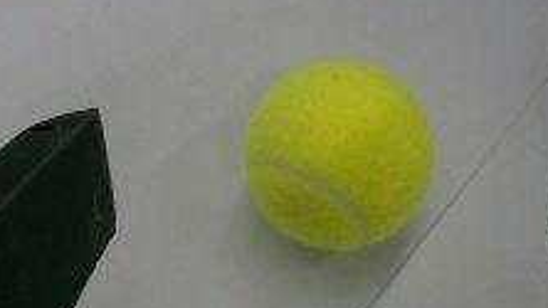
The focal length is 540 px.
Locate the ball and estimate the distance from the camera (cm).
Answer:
(339, 151), 16.2 cm

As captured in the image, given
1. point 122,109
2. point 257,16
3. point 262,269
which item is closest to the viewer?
point 262,269

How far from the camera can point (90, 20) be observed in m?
0.260

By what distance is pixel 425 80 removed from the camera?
0.851 feet

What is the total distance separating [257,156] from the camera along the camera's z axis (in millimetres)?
178

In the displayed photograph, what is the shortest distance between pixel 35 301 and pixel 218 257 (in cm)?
12.8

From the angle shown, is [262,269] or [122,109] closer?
[262,269]

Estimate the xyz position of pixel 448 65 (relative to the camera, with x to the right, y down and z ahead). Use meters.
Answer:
(0.087, -0.044, 0.266)

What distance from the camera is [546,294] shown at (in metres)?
0.205

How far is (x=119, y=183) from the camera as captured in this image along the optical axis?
0.707 ft

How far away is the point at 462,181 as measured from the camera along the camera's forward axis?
23.0 cm

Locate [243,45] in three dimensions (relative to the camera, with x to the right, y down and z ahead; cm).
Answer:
(-1.4, -5.1, 26.0)

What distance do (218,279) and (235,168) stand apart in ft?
0.159

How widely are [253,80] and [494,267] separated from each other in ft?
0.435

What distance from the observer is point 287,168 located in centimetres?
16.8

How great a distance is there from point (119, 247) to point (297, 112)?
0.087m

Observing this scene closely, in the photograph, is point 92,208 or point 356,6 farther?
point 356,6

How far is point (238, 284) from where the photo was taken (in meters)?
0.196
